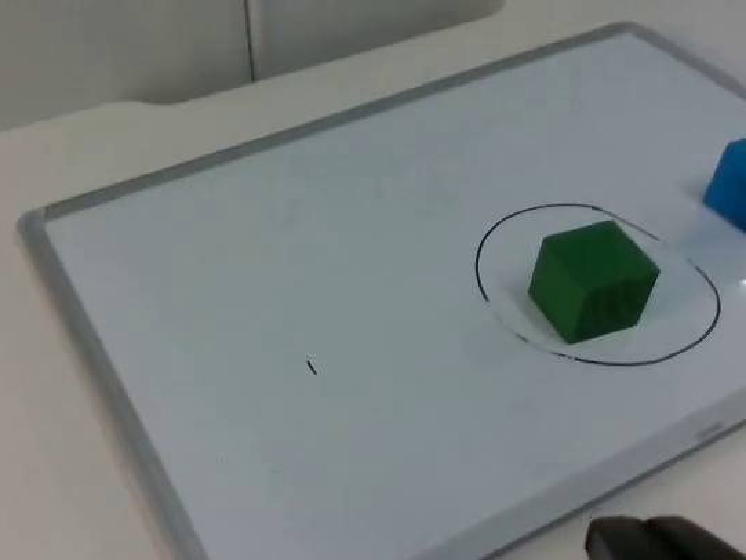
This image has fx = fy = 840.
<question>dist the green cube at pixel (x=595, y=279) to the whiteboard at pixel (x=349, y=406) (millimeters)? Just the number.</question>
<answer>160</answer>
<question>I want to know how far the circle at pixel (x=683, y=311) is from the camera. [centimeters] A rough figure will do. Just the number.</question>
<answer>54</answer>
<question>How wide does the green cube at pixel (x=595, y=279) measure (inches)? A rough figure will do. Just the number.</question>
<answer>3</answer>
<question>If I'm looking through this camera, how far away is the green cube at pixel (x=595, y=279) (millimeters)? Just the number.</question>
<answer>491</answer>
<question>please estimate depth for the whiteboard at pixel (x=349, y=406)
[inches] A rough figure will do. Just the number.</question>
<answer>19</answer>
